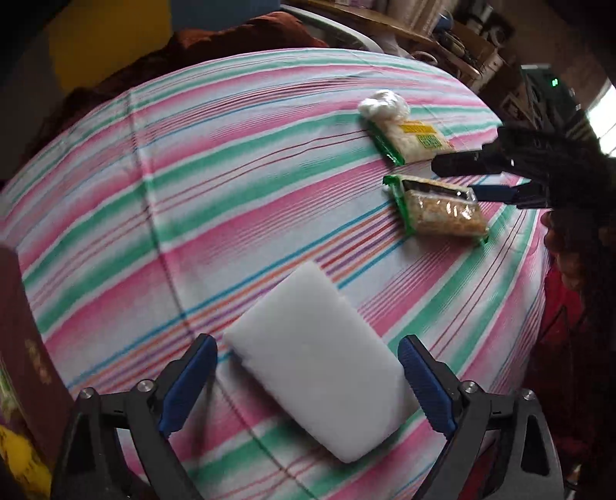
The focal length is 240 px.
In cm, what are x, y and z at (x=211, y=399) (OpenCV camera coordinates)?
(-5.3, 7.3, 11.0)

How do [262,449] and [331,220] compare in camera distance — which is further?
[331,220]

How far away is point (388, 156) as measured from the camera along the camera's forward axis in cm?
19.9

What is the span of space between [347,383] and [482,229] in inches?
7.10

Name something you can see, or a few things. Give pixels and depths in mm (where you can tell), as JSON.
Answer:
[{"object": "rust-brown cloth", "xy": [230, 42]}, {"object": "round tabletop", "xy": [239, 162], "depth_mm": 164}, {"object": "dark red box", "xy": [27, 346]}]

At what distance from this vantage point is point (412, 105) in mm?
256

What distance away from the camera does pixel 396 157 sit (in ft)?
0.641

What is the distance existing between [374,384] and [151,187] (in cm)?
19.6

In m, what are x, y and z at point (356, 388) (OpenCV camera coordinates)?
(0.024, 0.058, 0.102)

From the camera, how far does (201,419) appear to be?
0.345ft

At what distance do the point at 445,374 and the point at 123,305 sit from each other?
177 mm

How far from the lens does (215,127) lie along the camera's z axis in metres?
0.172

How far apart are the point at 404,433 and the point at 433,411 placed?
0.077 metres

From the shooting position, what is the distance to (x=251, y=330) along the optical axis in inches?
4.17

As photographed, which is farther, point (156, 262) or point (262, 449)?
point (156, 262)

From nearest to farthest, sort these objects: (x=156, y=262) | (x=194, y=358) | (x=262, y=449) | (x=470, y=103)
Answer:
1. (x=194, y=358)
2. (x=262, y=449)
3. (x=156, y=262)
4. (x=470, y=103)

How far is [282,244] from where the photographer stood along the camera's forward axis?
0.149 meters

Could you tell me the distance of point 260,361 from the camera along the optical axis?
102 millimetres
